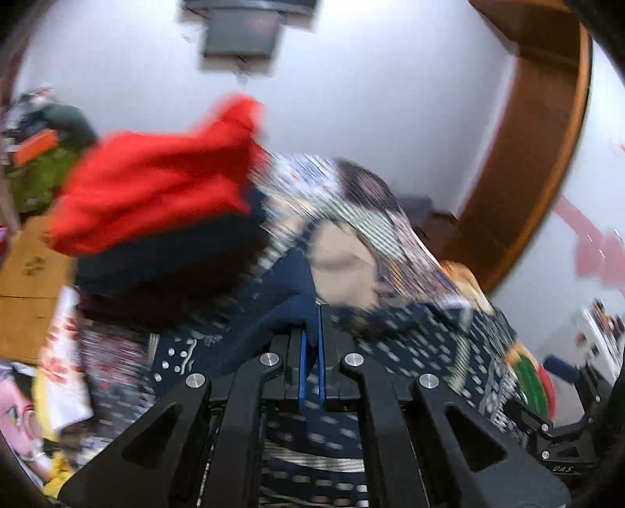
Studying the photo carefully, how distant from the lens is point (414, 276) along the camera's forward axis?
19.43 inches

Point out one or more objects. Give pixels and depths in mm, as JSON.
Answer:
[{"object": "red garment", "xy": [156, 187], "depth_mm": 154}]

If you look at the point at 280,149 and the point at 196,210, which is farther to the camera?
the point at 280,149

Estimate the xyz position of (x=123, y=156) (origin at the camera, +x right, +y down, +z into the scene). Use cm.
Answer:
(-15.9, -8.0, 14.3)

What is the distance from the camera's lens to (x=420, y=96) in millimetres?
1290

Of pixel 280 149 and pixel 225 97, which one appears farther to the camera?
pixel 280 149

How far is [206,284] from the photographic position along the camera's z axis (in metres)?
0.276

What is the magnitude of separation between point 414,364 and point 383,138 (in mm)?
1550

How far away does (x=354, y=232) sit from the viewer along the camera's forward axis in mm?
472

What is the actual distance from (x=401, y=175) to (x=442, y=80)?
85.1 centimetres

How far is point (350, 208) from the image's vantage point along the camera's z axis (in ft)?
2.110

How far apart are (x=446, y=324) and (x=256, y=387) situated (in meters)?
0.371

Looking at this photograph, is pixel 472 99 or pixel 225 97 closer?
pixel 225 97

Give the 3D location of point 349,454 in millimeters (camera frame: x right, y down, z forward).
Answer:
(34, 191, 164)

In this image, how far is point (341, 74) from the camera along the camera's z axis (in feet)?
3.691

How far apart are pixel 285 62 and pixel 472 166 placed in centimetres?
183.6

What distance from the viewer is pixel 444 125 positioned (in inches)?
57.80

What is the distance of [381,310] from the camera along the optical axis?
28.9 centimetres
